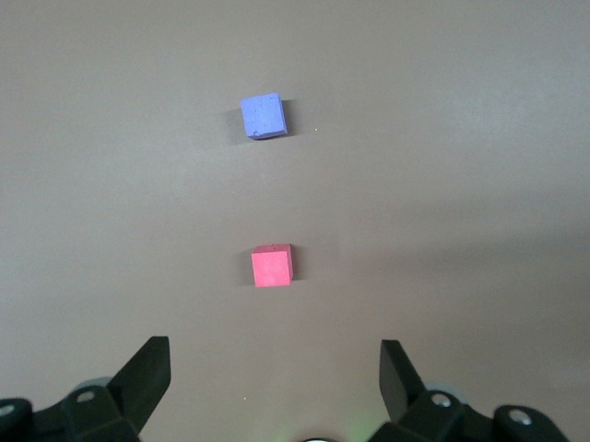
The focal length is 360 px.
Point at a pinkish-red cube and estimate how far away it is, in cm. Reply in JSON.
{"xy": [272, 267], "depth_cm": 59.3}
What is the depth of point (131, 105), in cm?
62.6
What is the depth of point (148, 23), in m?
0.604
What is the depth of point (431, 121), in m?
0.601
